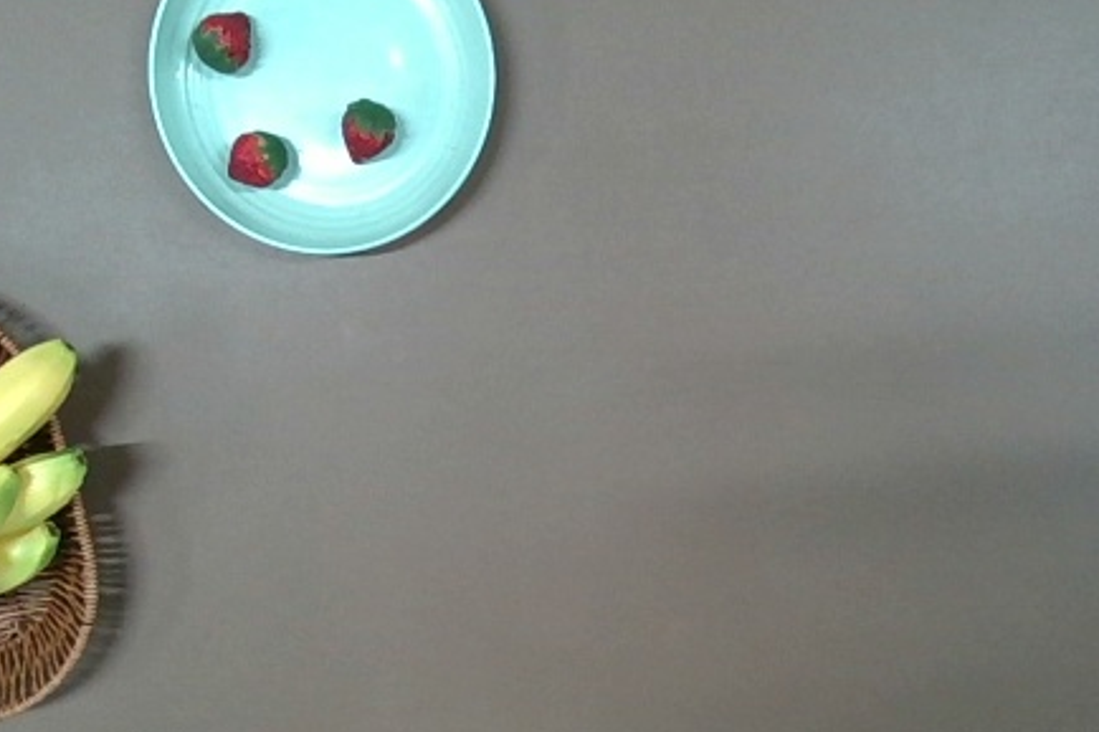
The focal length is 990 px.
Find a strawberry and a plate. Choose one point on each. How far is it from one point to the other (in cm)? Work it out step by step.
Strawberry: at (365, 125), depth ≈ 55.4 cm
Plate: at (360, 3), depth ≈ 56.7 cm
Offset in the image plane ≈ 7.5 cm
Depth offset = 56.7 - 55.4 = 1.3 cm
Distance = √(offset in the image plane² + depth offset²) = √(7.5² + 1.3²) = 7.6 cm
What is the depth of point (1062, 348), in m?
0.601
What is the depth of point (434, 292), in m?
0.599
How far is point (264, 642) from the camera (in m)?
0.637
